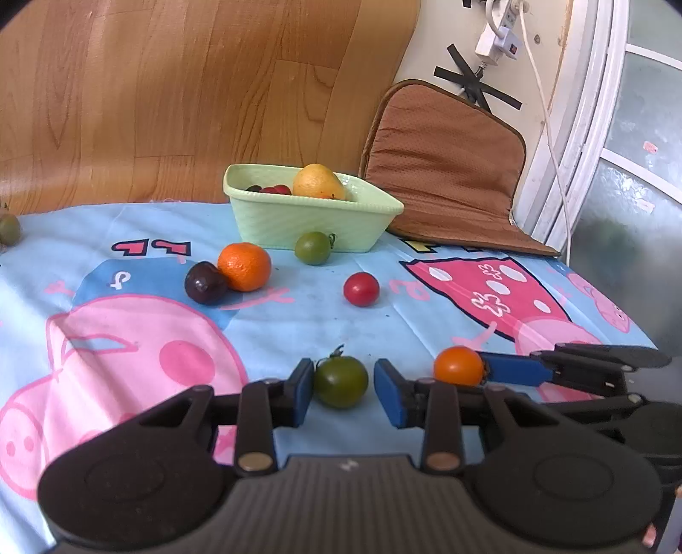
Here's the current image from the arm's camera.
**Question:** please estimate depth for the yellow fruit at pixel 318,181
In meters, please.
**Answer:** Around 0.343 meters.

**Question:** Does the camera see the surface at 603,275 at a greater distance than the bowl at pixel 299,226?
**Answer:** Yes.

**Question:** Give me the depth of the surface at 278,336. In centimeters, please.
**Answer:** It's roughly 18.6 centimeters from the lens.

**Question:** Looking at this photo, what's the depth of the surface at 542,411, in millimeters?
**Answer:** 72 millimeters from the camera.

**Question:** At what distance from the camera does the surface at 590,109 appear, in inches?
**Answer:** It's roughly 17.4 inches from the lens.

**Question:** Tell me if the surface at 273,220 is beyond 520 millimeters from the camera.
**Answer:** No.

